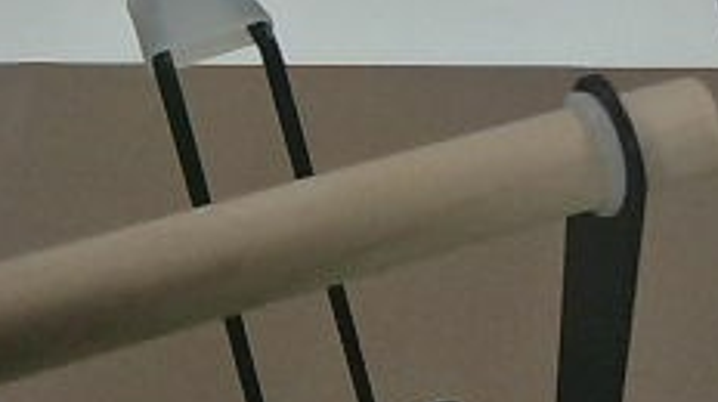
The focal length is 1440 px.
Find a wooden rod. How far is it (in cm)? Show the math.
Pixel: (116, 270)
Edges: (45, 250), (78, 359)
Apparent size = √((78 - 45)² + (359 - 250)²) = 114 px
True size ≈ 1.4 cm
Depth = focal length · true size / apparent size = 1440 · 1.4 / 114 = 17.7 cm
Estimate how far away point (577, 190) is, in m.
0.186
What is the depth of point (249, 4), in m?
0.235
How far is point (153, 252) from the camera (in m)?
0.173
